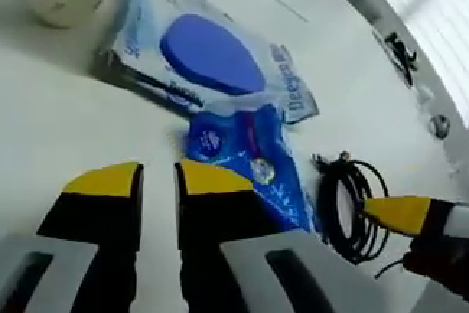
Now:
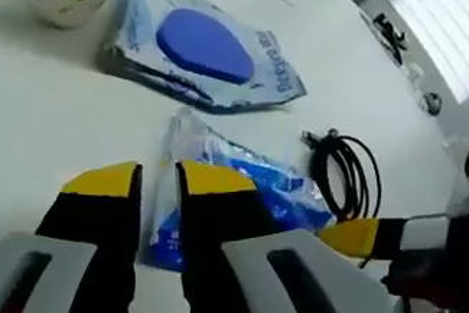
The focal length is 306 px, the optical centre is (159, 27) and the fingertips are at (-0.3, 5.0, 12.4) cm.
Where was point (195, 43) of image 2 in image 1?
[202, 53]
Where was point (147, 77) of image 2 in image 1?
[147, 87]
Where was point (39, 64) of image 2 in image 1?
[31, 65]
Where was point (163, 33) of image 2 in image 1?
[168, 40]
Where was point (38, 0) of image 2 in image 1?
out of view
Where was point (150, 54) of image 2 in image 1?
[152, 61]
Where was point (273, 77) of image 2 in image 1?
[285, 94]
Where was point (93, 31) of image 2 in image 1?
[88, 32]
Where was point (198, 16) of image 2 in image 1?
[207, 24]
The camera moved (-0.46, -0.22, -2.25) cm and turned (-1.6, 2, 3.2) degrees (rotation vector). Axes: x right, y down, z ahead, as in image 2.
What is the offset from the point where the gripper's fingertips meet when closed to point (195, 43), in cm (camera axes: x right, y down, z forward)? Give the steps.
Same point in image 1: (202, 53)
Lens distortion: small
Without the rotation = (202, 53) rotated by (1.6, -2, -3.2) degrees = (192, 42)
Disparity in x = 192 − 195 = -3 px, too small to triangulate
Depth by eye ≈ 26.9 cm
Right of the camera = (x − centre x) × depth ÷ focal length = (195 − 159) × 26.9 ÷ 306 = 3.2 cm
Down from the camera = (y − centre y) × depth ÷ focal length = (43 − 27) × 26.9 ÷ 306 = 1.4 cm
Offset = (right, down, depth) − fingertips = (3.2, 1.4, 26.9) − (-0.3, 5.0, 12.4) = (3.5, -3.6, 14.5) cm
If I closed now, would that point be between the fingertips? no
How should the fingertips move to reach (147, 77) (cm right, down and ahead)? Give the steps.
Same point in image 1: (147, 87)
Lens distortion: small
Without the rotation = (147, 87) rotated by (1.6, -2, -3.2) degrees = (139, 79)
Disparity in x = 139 − 147 = -8 px, too small to triangulate
Depth by eye ≈ 21.6 cm
Right of the camera = (x − centre x) × depth ÷ focal length = (147 − 159) × 21.6 ÷ 306 = -0.8 cm
Down from the camera = (y − centre y) × depth ÷ focal length = (77 − 27) × 21.6 ÷ 306 = 3.5 cm
Offset = (right, down, depth) − fingertips = (-0.8, 3.5, 21.6) − (-0.3, 5.0, 12.4) = (-0.5, -1.5, 9.2) cm
If I closed now, would that point be between the fingertips? no
